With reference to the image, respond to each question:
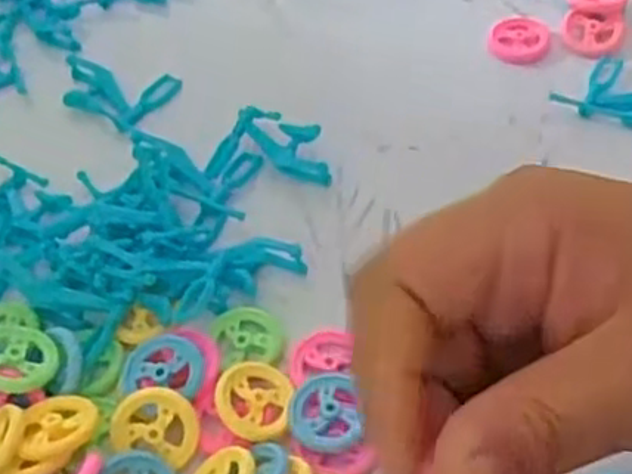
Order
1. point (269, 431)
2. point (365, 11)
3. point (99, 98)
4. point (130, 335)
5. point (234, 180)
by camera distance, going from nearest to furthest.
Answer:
point (269, 431), point (130, 335), point (234, 180), point (99, 98), point (365, 11)

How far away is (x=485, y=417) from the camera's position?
0.580 ft

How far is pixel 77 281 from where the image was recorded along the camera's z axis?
35.5cm

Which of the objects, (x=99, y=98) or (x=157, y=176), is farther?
(x=99, y=98)

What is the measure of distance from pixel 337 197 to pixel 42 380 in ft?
0.462

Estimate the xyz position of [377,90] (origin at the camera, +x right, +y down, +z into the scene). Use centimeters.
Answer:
(3.4, -8.0, 49.1)

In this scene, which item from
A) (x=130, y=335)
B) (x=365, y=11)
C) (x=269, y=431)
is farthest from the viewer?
(x=365, y=11)

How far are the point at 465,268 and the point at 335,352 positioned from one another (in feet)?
0.496

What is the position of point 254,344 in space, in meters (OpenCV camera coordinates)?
(-0.023, 0.041, 0.344)

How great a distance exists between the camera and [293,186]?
1.294ft

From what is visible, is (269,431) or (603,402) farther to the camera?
(269,431)

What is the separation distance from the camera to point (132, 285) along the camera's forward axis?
35.1 centimetres

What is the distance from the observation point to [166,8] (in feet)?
1.615

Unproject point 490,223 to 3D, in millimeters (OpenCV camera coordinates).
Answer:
(38, -3, 194)

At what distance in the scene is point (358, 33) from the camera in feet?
1.597

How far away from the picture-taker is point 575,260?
0.615ft

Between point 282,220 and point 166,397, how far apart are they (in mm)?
98

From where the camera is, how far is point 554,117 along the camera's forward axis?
1.326 ft

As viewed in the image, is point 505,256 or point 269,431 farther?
point 269,431

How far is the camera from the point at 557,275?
0.190 metres

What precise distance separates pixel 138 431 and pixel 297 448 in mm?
55

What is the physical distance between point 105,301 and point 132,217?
1.49 inches
